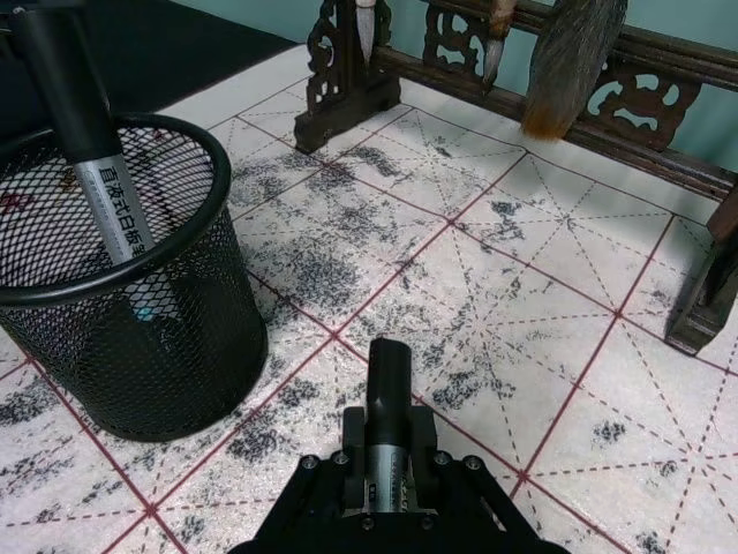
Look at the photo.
the surface at column 472, row 137 depth value (millimetres): 334
depth at the surface at column 637, row 91 (millimetres): 208
the surface at column 468, row 485 distance from the surface at column 476, row 336 (millimetres): 92
camera-to-surface at column 476, row 336 distance (millimetres): 218
estimated depth of the surface at column 615, row 423 (millimetres): 190
the surface at column 283, row 417 observed depth (millimetres): 193
